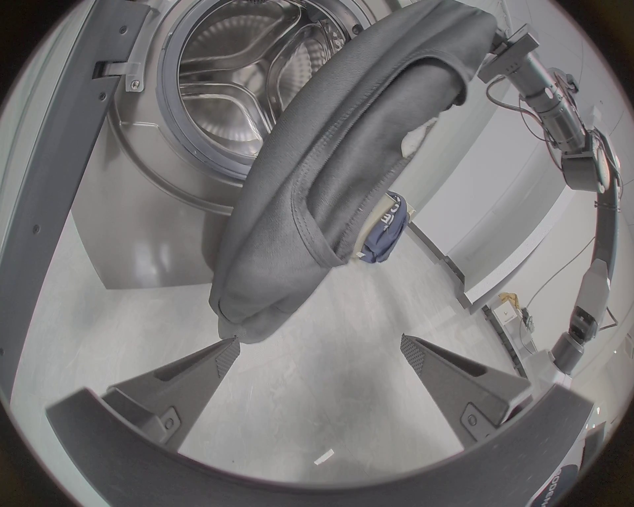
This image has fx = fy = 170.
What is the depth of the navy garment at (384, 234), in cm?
70.8
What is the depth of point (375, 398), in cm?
39.4
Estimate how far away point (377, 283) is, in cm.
84.2
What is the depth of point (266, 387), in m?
0.31
